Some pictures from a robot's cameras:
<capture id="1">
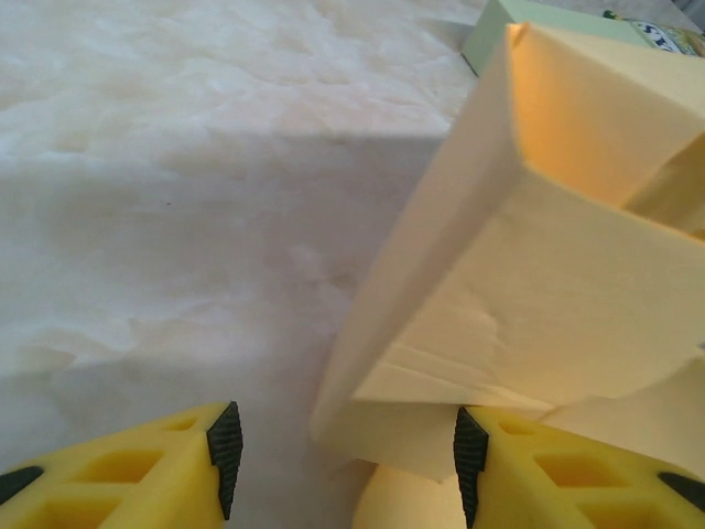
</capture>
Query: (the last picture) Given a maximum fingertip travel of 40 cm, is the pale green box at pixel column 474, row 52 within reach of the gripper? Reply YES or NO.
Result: YES
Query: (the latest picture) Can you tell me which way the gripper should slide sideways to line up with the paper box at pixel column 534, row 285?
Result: right
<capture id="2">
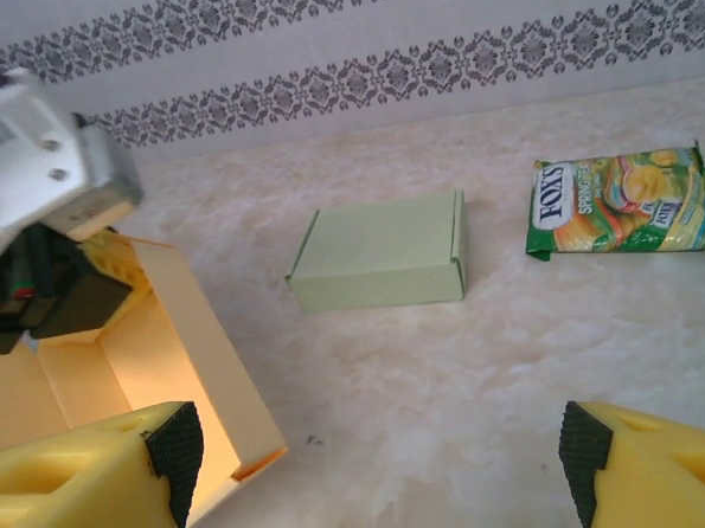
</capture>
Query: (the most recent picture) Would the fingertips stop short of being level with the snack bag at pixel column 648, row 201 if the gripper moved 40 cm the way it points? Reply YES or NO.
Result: NO
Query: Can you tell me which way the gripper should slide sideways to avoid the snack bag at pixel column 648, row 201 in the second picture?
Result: left
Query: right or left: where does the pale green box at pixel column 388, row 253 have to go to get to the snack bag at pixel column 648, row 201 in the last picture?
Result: right
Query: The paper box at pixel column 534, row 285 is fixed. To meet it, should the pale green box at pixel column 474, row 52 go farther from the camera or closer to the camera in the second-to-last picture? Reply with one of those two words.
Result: closer
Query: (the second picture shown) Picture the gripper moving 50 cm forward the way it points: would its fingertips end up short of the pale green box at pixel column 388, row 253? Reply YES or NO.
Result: NO
